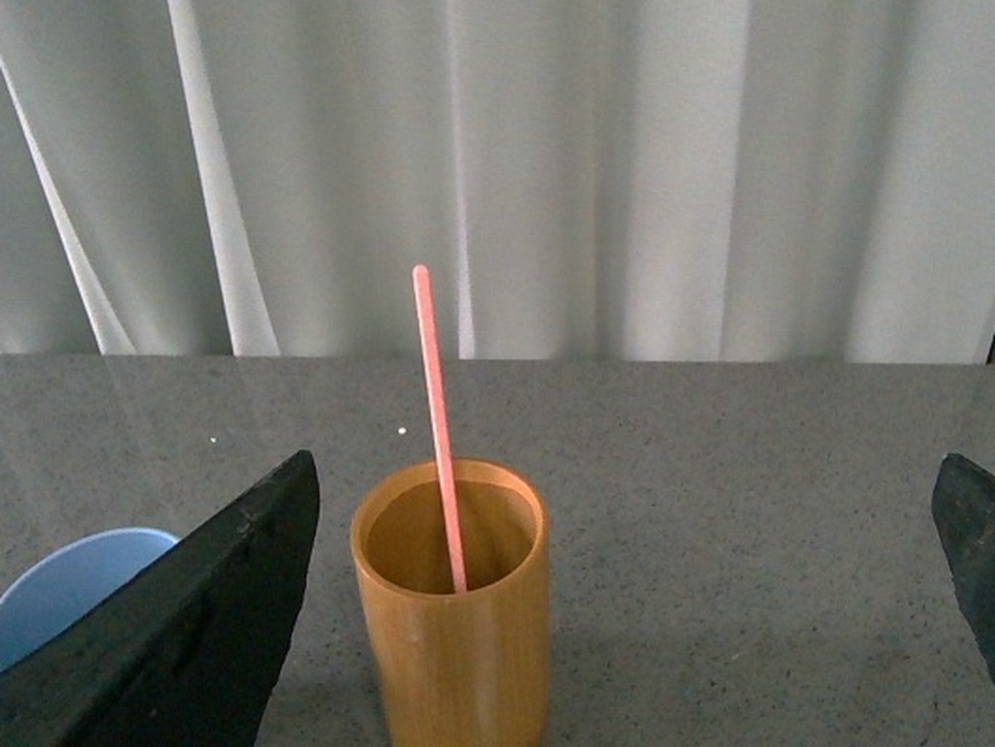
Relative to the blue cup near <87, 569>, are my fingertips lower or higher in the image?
Higher
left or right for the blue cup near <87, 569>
Left
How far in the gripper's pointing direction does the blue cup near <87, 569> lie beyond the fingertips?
6.1in
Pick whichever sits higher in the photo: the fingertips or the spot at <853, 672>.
The fingertips
